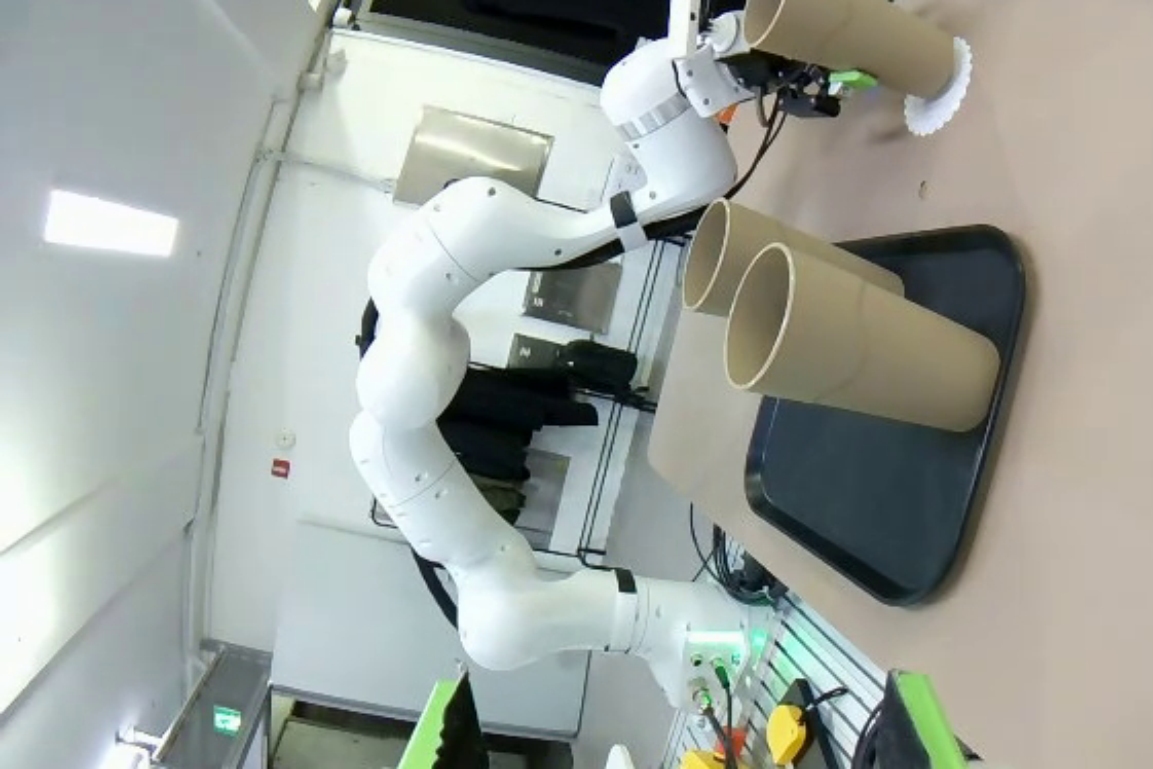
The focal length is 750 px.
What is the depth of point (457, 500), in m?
0.870
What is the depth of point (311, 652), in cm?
430.2
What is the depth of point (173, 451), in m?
3.439
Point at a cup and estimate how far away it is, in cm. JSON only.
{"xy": [819, 336], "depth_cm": 38.2}
